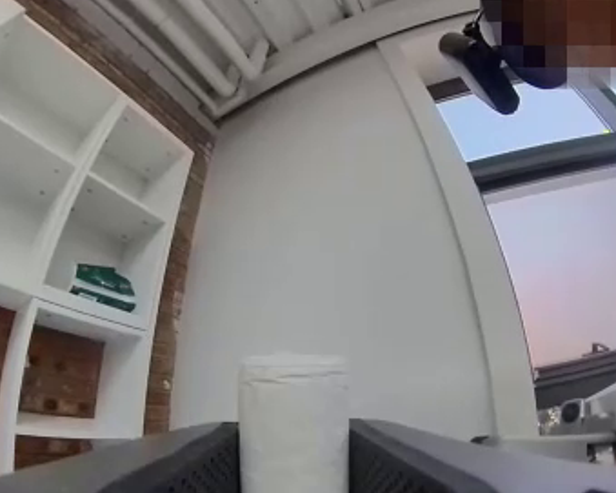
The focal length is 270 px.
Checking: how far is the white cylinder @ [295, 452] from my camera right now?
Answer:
About 8.5 cm.
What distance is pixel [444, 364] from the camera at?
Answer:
It's 59.4 cm away.
